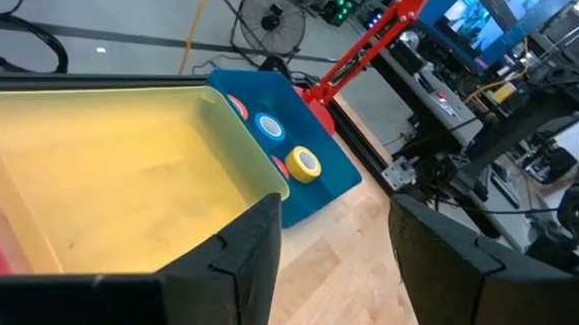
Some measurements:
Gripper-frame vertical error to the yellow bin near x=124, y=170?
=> Shift 0.091 m down.
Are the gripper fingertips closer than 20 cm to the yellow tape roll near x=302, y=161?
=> no
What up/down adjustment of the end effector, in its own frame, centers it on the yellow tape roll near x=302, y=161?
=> You'd move 0.155 m down.
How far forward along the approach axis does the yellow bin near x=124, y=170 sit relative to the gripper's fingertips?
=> Close to 0.230 m.
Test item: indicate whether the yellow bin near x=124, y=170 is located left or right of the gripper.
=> For the yellow bin near x=124, y=170, it's left.
